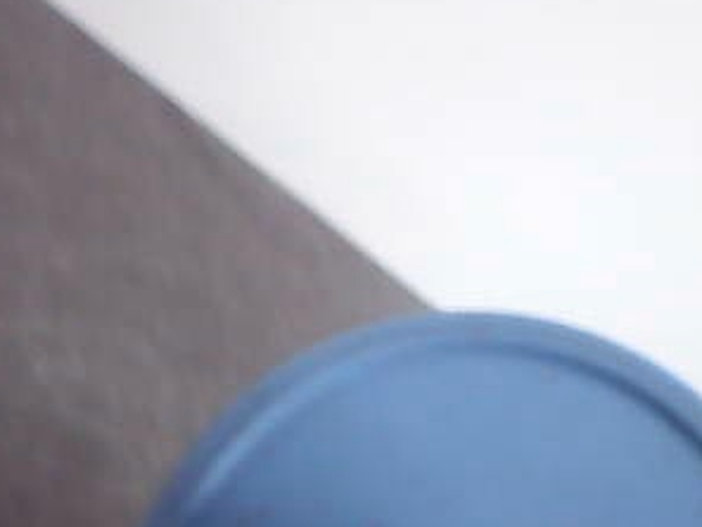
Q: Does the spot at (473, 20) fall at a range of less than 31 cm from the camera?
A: No.
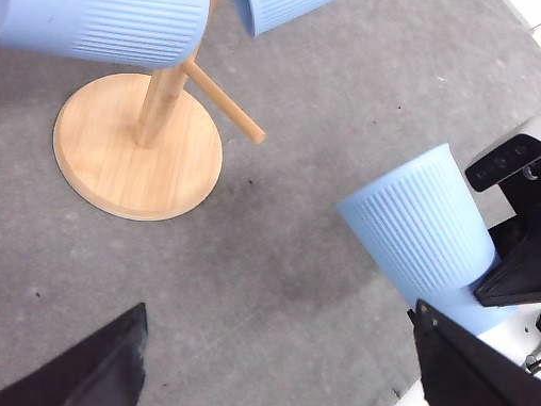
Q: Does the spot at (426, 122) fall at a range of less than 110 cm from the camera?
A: Yes.
